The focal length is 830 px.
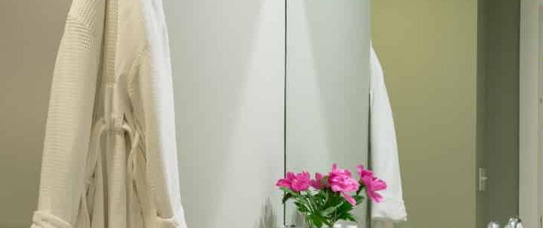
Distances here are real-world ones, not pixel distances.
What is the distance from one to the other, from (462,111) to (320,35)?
53 centimetres

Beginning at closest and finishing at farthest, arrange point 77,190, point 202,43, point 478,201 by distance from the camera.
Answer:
point 77,190 → point 202,43 → point 478,201

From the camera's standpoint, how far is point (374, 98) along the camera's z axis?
2.85 meters

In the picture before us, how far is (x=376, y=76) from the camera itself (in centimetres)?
285

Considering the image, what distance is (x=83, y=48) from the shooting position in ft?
5.81

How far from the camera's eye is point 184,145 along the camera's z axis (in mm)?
2124

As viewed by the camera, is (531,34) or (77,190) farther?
(531,34)

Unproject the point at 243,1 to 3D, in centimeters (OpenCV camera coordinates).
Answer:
(-9, -34, 256)

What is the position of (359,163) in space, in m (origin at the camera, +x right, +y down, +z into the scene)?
(0.29, 0.16, 2.82)

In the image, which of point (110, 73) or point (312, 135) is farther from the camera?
point (312, 135)

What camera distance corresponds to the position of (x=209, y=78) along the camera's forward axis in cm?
230

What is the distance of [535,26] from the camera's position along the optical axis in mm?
2755

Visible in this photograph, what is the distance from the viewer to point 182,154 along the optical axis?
2.11m

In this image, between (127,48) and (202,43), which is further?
(202,43)

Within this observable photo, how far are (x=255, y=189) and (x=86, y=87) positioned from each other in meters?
1.00

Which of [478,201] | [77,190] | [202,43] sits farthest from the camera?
[478,201]

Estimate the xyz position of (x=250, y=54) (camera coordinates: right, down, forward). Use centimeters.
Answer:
(-7, -18, 261)

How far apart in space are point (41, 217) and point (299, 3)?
1.48m

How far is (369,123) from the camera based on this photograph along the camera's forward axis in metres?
2.84

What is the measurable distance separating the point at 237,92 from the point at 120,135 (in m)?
0.74

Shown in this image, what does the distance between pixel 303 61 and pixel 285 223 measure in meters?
0.56

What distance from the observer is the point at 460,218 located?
2.72 m

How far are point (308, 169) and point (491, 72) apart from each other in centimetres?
66
